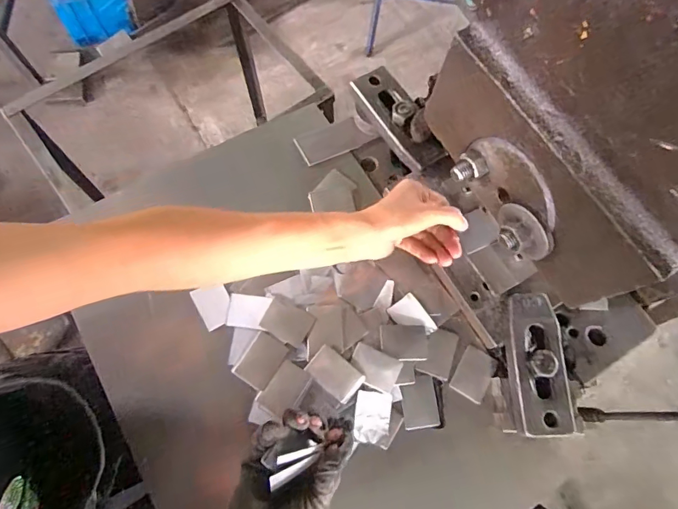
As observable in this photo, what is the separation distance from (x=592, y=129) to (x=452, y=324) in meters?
0.28

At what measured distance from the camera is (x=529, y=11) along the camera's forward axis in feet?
0.67

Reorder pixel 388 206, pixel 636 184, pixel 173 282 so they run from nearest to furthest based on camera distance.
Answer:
pixel 636 184, pixel 173 282, pixel 388 206

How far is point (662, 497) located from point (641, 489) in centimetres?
5.3

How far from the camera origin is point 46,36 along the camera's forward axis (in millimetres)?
1653

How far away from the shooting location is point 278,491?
345mm

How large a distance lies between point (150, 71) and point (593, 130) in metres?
1.59

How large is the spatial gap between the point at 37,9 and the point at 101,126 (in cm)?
62.2

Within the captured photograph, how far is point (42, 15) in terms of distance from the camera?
5.287 feet

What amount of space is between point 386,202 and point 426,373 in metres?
0.18

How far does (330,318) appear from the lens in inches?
17.30

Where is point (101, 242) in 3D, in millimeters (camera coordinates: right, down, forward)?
(-162, -8, 293)

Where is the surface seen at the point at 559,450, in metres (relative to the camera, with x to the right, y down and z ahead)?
(0.629, 0.559, 1.226)

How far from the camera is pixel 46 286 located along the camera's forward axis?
274 millimetres

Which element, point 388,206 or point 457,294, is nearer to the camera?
point 388,206

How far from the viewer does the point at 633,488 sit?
3.957 feet

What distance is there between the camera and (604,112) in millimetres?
195

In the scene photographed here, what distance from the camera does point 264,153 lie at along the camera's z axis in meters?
0.52

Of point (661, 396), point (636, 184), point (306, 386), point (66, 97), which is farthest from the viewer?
point (66, 97)

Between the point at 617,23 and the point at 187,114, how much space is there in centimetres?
149.9

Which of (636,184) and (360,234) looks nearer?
(636,184)

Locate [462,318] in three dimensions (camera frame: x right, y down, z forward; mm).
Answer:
(131, 68, 457)

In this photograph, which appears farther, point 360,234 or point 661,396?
point 661,396
